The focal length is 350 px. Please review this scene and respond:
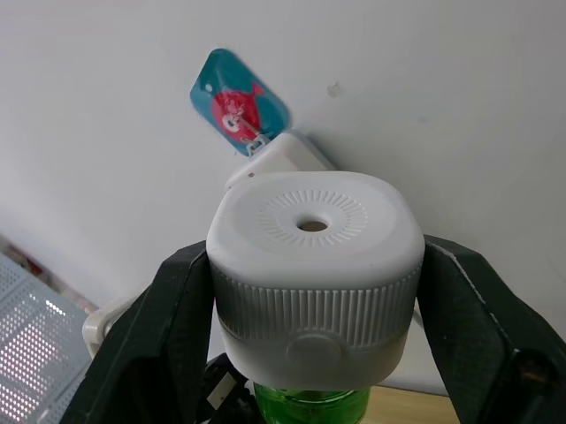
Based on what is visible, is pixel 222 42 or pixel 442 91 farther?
pixel 222 42

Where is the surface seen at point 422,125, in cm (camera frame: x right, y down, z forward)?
(8.3, -5.2, 20.5)

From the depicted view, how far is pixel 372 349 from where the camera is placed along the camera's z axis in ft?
0.27

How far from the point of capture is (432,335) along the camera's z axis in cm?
8.4

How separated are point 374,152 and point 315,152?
0.04m

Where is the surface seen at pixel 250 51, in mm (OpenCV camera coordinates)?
(-23, -110, 231)

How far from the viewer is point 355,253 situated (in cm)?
7.9

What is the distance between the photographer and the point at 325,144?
9.86 inches

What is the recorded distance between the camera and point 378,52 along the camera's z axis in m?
0.19

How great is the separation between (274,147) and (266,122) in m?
0.04

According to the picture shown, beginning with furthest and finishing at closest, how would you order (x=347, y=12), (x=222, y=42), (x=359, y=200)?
(x=222, y=42)
(x=347, y=12)
(x=359, y=200)

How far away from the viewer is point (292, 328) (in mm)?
79

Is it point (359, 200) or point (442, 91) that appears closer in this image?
point (359, 200)

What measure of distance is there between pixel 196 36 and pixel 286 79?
75 millimetres

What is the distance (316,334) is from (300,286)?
1.4 centimetres

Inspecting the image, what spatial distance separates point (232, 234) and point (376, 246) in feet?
0.12

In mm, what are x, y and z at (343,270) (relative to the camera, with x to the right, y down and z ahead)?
(13, 12, 74)

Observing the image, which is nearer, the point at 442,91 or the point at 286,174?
the point at 286,174

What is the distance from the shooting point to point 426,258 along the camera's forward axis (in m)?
0.09

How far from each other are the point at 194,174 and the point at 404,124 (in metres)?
0.23

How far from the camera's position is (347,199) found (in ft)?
0.34

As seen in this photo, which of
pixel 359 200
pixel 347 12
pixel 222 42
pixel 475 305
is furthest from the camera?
pixel 222 42

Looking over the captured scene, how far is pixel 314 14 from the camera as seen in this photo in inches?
7.61
